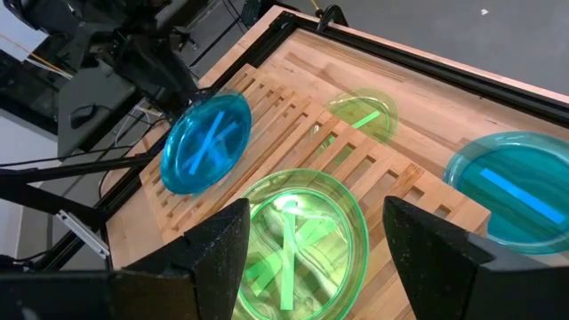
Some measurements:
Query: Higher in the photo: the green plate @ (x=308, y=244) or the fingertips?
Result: the fingertips
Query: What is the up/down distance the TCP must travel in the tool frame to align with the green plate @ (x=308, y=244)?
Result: down 10.8 cm
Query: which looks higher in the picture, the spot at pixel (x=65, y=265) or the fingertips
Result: the fingertips
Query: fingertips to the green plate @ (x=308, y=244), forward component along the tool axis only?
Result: 12.4 cm
